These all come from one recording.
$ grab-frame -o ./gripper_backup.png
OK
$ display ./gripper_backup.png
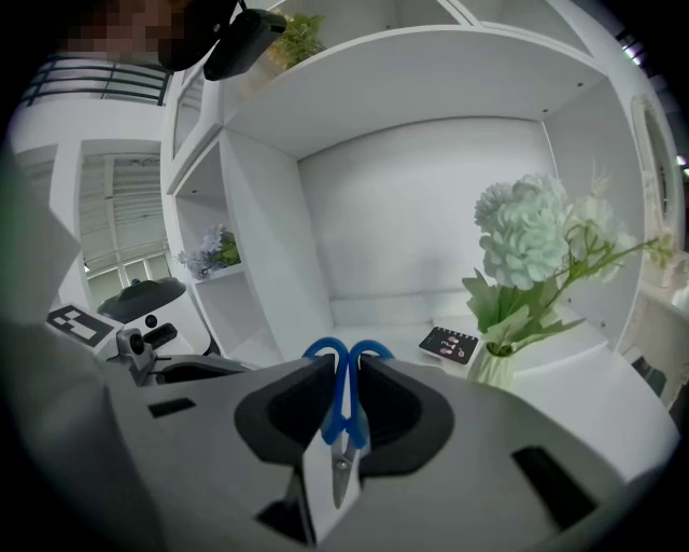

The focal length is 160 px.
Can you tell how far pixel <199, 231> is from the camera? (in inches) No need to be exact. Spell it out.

fourteen inches

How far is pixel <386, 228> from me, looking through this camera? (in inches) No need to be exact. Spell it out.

fifteen inches

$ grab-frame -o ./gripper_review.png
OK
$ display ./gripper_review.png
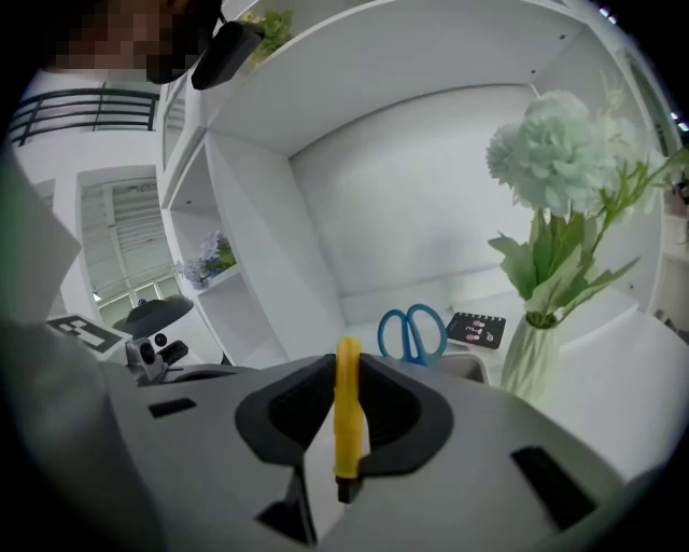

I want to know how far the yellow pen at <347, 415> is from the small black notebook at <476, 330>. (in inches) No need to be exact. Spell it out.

ten inches

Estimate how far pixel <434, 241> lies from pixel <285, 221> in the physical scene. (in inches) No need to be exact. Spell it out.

thirteen inches

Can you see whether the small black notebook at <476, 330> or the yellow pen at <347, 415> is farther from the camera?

the small black notebook

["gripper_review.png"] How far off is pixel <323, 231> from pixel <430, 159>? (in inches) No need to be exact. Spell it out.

twelve inches

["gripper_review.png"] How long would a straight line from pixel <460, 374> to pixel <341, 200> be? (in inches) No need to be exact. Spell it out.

sixteen inches

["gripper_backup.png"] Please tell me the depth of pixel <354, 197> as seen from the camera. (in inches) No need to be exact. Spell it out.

fifteen inches

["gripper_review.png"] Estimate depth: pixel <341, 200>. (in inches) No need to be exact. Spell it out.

fifteen inches

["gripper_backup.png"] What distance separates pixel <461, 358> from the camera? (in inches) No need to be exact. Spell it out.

nine inches

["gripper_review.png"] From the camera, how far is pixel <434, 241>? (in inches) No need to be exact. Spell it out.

thirteen inches

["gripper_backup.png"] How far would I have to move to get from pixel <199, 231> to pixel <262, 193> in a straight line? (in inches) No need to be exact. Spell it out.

ten inches

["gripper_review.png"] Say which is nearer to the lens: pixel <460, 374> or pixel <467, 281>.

pixel <460, 374>

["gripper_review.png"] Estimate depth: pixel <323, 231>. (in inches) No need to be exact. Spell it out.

seventeen inches

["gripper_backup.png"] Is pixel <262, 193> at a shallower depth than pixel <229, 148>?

no

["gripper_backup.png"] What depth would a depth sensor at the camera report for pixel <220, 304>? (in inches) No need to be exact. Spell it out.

sixteen inches

